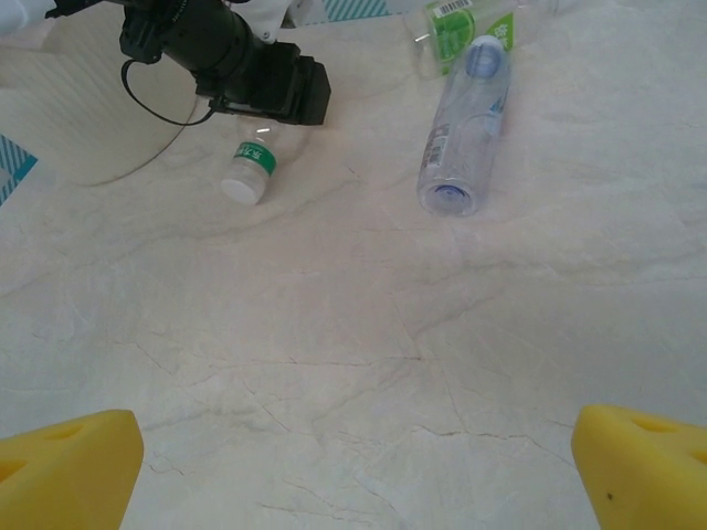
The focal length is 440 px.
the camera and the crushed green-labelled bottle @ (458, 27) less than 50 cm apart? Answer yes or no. yes
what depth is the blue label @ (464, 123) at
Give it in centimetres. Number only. 33.9
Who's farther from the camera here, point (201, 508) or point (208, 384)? point (208, 384)
